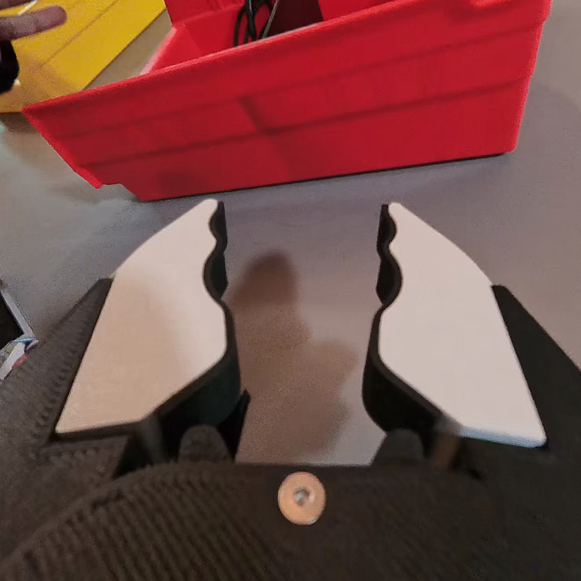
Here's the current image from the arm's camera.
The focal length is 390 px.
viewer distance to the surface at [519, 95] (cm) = 17
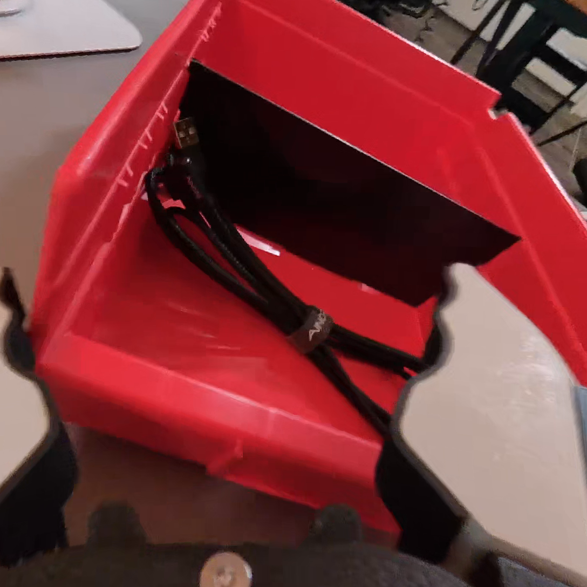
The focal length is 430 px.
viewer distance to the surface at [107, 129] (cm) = 10
